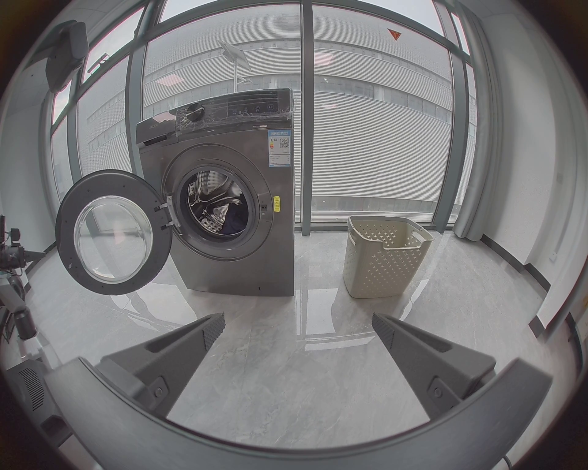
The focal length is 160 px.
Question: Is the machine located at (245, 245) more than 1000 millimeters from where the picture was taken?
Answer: No

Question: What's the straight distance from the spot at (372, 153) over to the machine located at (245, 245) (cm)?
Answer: 115.8 centimeters

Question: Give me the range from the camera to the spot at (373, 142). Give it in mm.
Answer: 1042 millimeters

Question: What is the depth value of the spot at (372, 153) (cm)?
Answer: 108.9 centimeters

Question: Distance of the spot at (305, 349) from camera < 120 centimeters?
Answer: Yes

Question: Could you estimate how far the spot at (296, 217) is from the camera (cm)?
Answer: 133.3 centimeters

